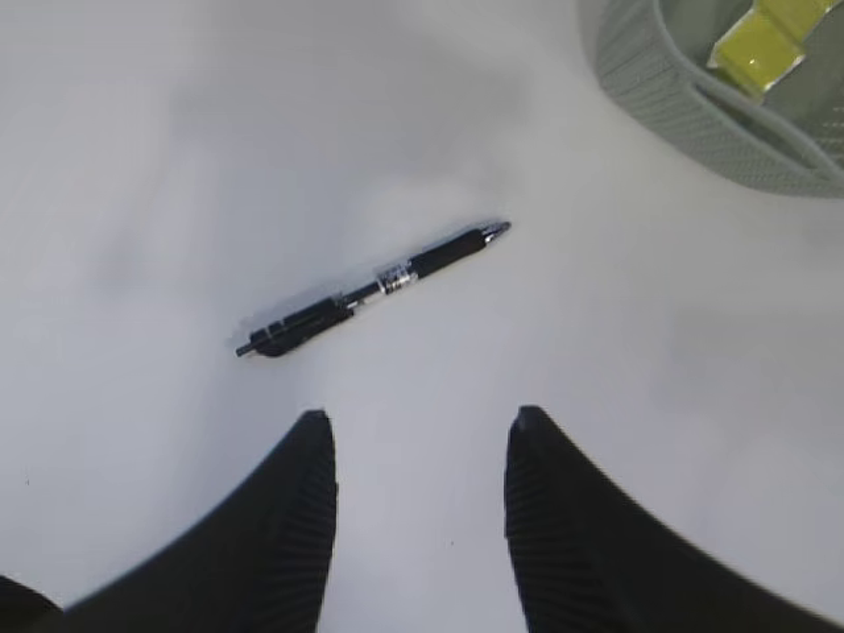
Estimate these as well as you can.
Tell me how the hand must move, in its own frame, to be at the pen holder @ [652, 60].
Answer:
Right by 9.7 centimetres, up by 5.0 centimetres, forward by 17.4 centimetres
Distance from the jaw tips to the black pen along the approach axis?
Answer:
~17.3 centimetres
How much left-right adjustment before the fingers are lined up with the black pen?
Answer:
Left by 5.6 centimetres
